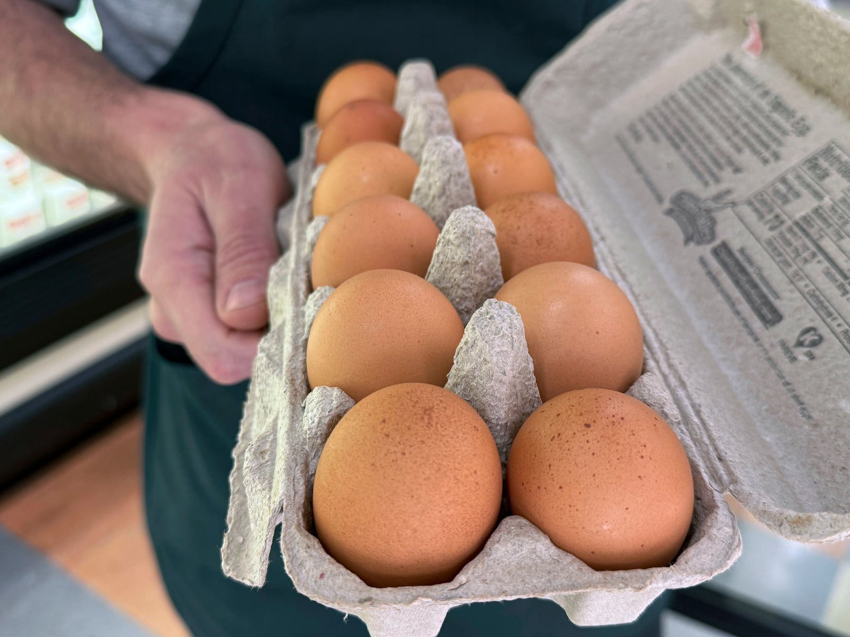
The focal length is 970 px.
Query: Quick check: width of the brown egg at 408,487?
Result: 4.2 centimeters
